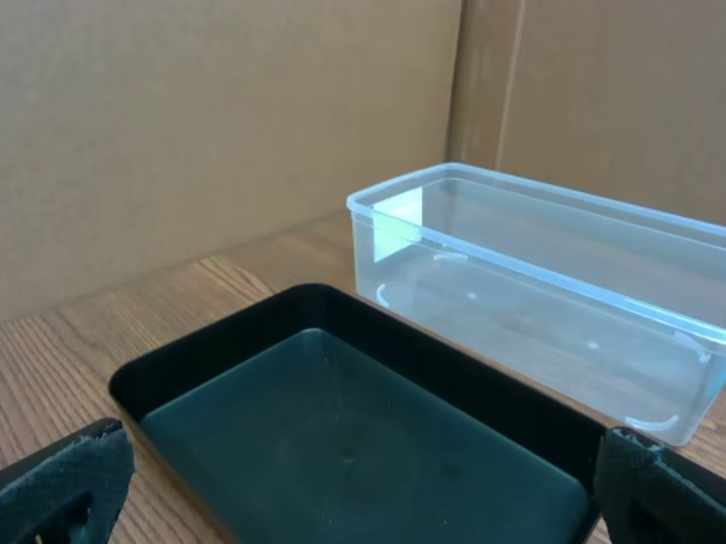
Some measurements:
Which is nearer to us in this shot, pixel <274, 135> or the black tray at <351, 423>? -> the black tray at <351, 423>
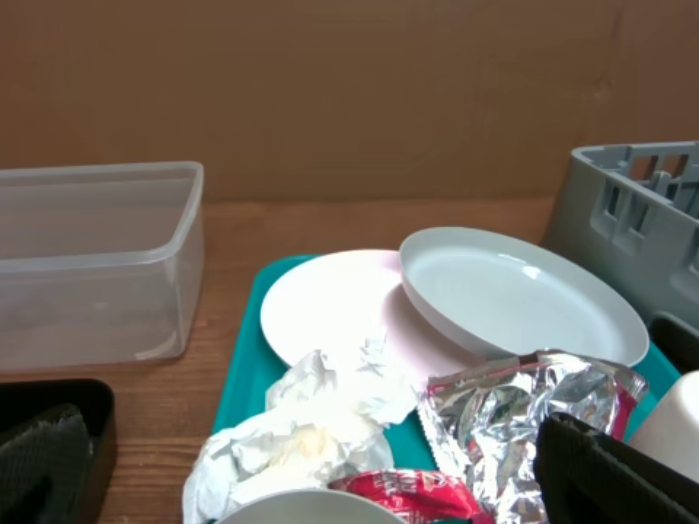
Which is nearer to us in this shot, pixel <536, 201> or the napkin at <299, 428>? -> the napkin at <299, 428>
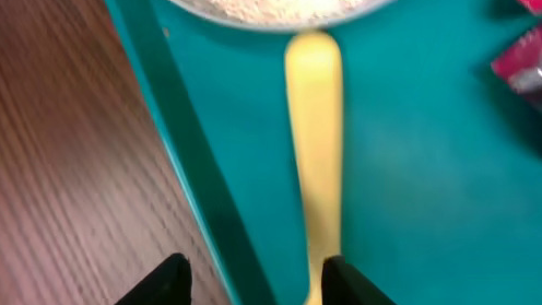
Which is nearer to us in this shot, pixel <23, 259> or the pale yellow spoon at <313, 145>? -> the pale yellow spoon at <313, 145>
